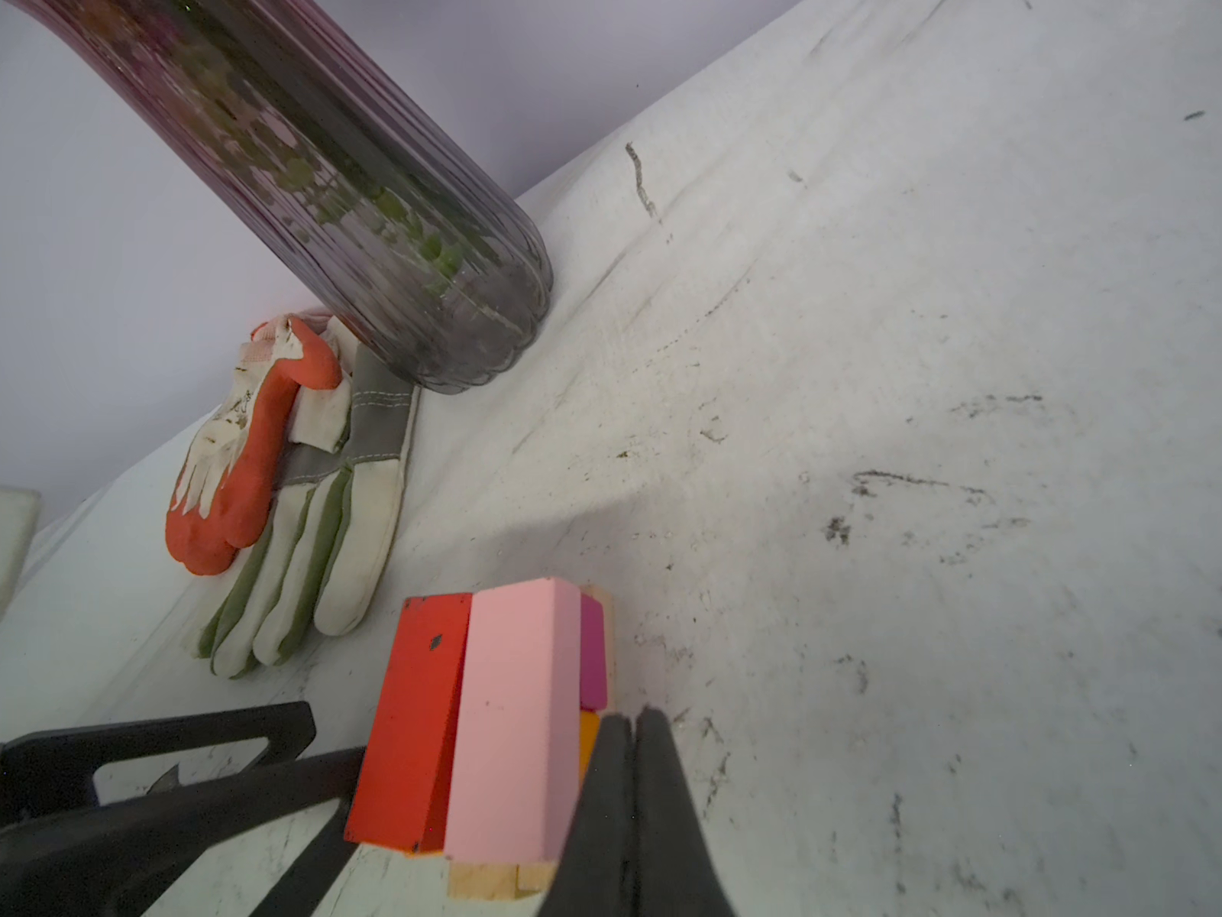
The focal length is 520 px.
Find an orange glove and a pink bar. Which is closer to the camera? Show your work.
Orange glove: at (227, 479), depth: about 29.2 cm
Pink bar: at (517, 746), depth: about 12.5 cm
Depths: 12.5 < 29.2
Closer: pink bar
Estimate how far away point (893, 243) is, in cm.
19.1
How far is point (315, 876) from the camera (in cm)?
13.3
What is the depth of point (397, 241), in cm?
21.0
